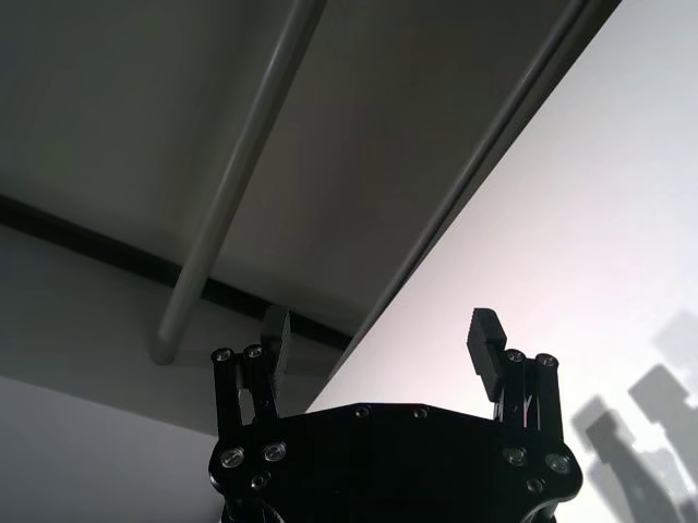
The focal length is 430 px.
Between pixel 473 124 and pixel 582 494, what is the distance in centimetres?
78.5

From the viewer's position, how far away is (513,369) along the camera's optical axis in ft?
0.461

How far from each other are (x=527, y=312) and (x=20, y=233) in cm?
105.8

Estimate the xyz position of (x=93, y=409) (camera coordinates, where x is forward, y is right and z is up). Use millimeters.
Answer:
(707, -428, -237)

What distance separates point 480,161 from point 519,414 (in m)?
0.667

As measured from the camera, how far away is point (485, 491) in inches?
3.79

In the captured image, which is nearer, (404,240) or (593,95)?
(593,95)

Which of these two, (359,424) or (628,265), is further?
(628,265)

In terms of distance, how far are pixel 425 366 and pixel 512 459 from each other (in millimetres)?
279

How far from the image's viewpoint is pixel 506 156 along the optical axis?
0.392m

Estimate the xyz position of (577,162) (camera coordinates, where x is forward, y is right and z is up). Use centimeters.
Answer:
(30.1, 15.9, 7.3)

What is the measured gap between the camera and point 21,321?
0.755 metres

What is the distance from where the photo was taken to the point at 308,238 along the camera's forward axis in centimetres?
96.9

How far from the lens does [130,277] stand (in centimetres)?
98.9

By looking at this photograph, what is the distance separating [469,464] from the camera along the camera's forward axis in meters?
0.102

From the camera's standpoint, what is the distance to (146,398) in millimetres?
754

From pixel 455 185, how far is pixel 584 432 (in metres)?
0.597

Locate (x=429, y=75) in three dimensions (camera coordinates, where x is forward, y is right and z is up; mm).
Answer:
(814, 148, 363)

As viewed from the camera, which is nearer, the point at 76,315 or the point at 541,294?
the point at 541,294

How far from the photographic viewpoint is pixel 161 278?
40.49 inches

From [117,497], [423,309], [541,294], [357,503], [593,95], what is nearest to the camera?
[357,503]

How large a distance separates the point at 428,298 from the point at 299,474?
33.4cm

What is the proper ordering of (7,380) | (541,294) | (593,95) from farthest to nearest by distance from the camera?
(7,380) → (593,95) → (541,294)
